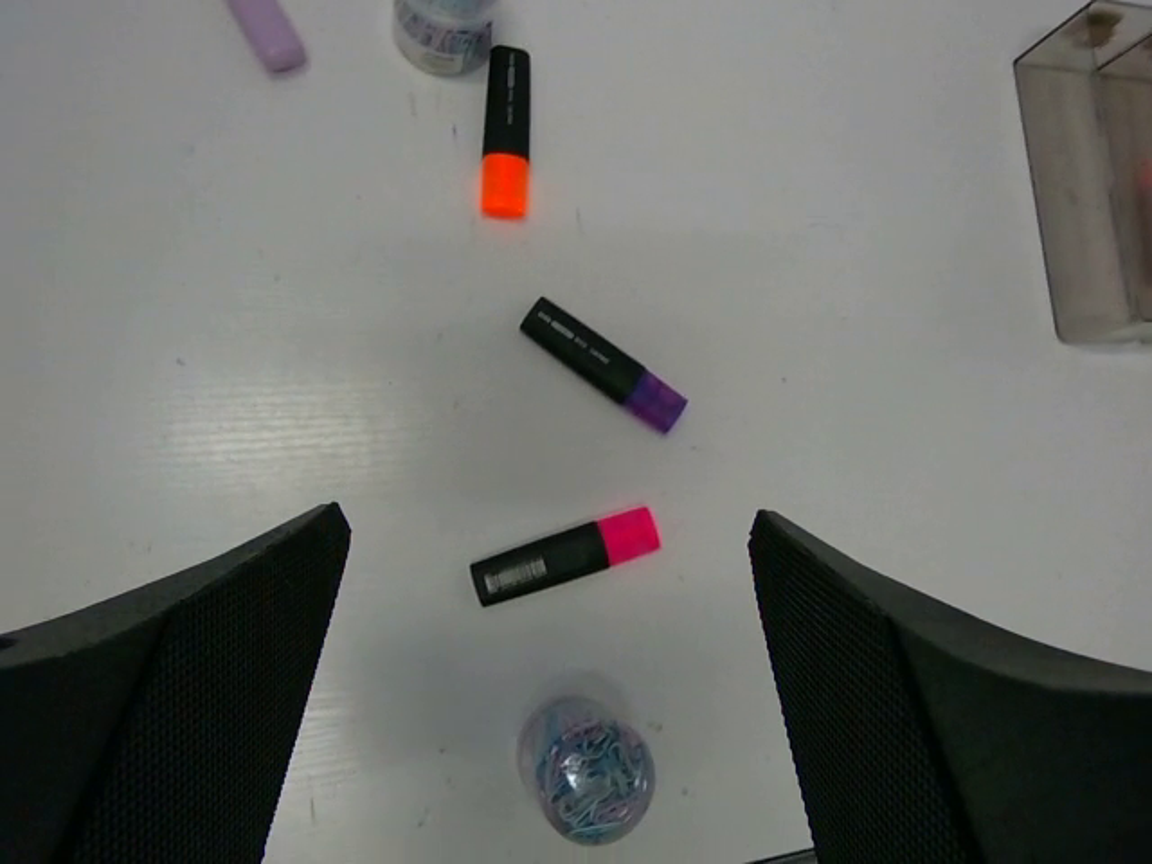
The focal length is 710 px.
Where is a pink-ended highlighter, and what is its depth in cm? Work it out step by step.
Position in the image: (609, 540)
Opposite edges: (476, 586), (655, 526)
Apparent size = √((655 − 476)² + (586 − 526)²) = 189 px
Physical size ≈ 10.4 cm
Distance from the camera = focal length × physical size / apparent size = 710 × 10.4 / 189 = 39.1 cm
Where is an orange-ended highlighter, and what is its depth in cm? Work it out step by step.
Position in the image: (510, 76)
Opposite edges: (504, 218), (508, 47)
Apparent size = √((508 − 504)² + (218 − 47)²) = 171 px
Physical size ≈ 10.4 cm
Distance from the camera = focal length × physical size / apparent size = 710 × 10.4 / 171 = 43.2 cm
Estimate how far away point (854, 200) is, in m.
0.478
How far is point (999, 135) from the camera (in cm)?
52.0
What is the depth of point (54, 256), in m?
0.347
